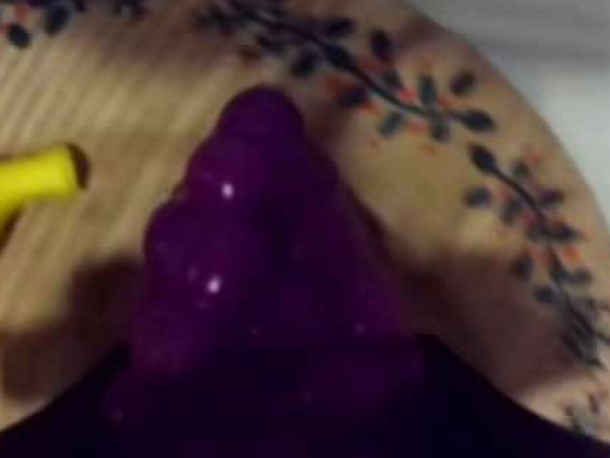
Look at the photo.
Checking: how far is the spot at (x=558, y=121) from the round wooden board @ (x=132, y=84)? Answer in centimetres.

10.9

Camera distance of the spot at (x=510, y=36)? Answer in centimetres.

13.4

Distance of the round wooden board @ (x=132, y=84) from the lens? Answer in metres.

0.124

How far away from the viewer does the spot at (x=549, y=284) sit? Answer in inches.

5.5

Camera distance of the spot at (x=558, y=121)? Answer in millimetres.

138

